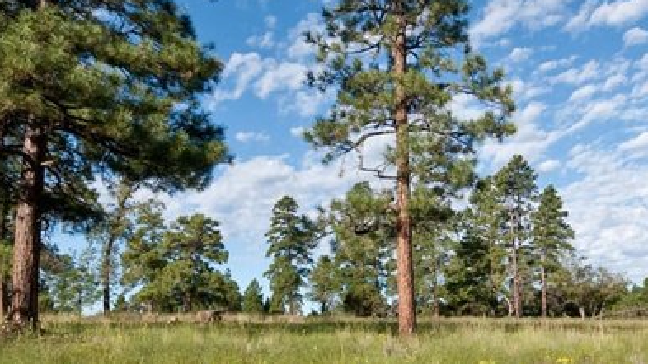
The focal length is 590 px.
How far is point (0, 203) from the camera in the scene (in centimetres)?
1389

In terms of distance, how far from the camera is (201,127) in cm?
1313

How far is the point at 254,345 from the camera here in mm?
9876

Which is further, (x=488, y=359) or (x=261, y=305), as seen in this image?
(x=261, y=305)

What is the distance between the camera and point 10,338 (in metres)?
10.1

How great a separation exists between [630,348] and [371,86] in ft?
26.9

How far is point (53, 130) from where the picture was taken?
12.1m

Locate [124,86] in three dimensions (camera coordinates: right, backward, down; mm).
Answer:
(-3581, -11024, -1773)

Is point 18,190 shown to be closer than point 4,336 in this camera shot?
No

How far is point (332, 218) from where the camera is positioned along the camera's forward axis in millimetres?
15420

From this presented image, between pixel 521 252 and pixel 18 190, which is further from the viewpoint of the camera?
pixel 521 252

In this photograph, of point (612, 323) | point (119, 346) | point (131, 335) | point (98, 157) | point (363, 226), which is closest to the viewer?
point (119, 346)

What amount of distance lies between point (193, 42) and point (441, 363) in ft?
25.0

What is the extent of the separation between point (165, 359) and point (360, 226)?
8.03m

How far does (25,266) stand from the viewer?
11741mm

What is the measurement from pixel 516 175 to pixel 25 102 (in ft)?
144

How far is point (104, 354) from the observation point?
8.13m

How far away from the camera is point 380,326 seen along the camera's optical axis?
684 inches

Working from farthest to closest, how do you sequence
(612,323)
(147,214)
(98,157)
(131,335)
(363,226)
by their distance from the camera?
(147,214) → (612,323) → (363,226) → (98,157) → (131,335)

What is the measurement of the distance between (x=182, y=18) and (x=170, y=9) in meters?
0.31

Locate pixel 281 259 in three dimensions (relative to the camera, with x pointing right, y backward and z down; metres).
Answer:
(-3.54, -53.50, 6.81)

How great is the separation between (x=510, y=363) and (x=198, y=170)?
22.0 ft

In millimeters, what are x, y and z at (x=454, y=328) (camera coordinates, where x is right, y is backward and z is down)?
(3802, -16778, 4171)
